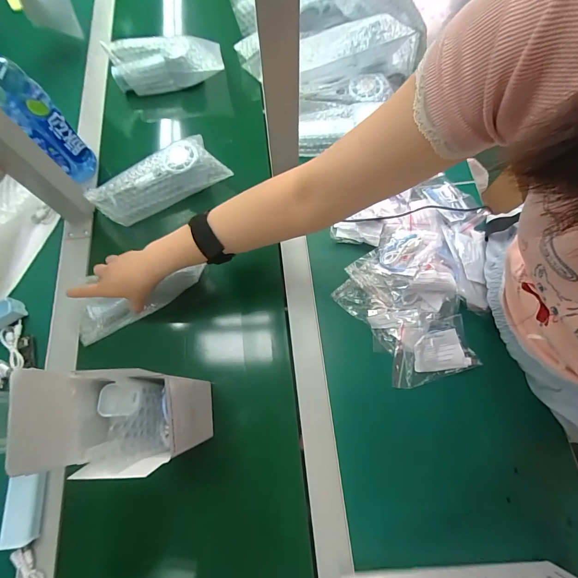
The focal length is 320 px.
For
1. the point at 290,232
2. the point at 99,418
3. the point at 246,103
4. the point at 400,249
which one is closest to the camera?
the point at 99,418

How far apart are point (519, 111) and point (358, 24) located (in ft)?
1.537

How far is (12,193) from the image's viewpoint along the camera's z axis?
0.502 metres

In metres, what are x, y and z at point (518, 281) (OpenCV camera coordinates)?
(0.231, -0.007, 0.325)

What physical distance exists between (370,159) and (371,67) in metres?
0.405

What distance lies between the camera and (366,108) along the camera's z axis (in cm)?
51.9

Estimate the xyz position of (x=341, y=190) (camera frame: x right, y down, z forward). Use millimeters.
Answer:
(46, -85, 280)

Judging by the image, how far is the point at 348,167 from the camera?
0.258 metres

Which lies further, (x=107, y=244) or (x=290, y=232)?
(x=107, y=244)

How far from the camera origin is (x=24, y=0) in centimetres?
59.2

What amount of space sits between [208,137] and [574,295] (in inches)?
28.23

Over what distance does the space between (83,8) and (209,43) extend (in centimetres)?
46.8

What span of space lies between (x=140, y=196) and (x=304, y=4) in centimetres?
41.9

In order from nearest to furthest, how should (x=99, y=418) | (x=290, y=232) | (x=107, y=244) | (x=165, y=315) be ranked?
(x=99, y=418), (x=290, y=232), (x=165, y=315), (x=107, y=244)

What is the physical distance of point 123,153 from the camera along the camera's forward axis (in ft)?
3.190

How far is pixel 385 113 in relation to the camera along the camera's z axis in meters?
0.240

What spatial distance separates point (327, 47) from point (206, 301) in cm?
45.6

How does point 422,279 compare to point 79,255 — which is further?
point 79,255

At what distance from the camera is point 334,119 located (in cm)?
52.6

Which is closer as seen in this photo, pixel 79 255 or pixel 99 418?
pixel 99 418

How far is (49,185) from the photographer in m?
0.443

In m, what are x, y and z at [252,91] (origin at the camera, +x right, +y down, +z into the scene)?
(-0.073, -0.400, 0.652)

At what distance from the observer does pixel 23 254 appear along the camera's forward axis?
0.505 m
